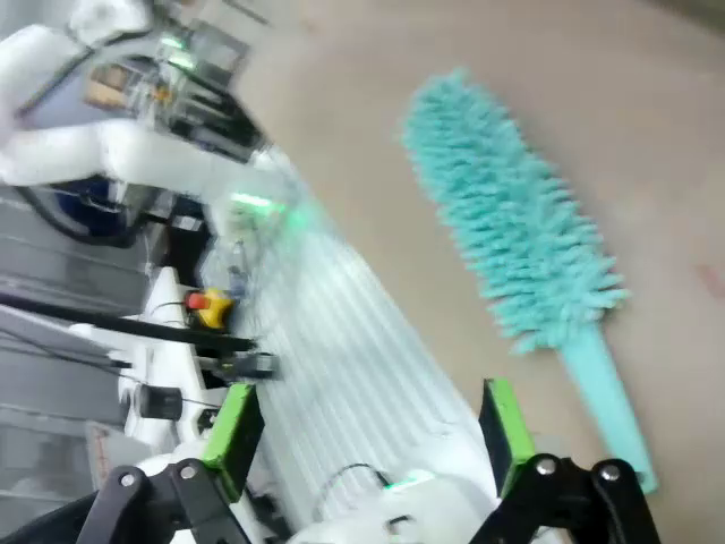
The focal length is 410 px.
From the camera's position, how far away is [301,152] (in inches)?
25.06

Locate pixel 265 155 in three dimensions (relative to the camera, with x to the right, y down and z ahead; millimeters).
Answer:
(-251, -320, 1006)

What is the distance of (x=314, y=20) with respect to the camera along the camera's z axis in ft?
2.382

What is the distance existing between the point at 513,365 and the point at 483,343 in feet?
0.123

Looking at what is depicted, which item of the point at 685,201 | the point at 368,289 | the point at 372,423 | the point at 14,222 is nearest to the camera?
the point at 685,201

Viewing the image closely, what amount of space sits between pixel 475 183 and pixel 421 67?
236 mm

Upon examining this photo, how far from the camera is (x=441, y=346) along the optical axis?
1.303ft

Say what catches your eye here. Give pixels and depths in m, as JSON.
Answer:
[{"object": "duster", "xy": [511, 241], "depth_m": 0.328}]

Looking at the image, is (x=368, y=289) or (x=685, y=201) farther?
(x=368, y=289)

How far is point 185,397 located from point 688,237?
0.945 meters

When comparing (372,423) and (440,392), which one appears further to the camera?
(372,423)

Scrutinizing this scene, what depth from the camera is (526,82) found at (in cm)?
37.6

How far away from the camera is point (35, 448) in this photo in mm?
1992

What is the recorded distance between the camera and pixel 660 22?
269 mm

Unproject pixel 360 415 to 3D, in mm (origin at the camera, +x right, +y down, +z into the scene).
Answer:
(-3, 216, 628)

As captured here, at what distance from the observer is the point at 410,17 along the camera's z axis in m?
0.522

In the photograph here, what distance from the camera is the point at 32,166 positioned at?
61.8 centimetres

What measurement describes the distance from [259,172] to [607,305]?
2.757 ft
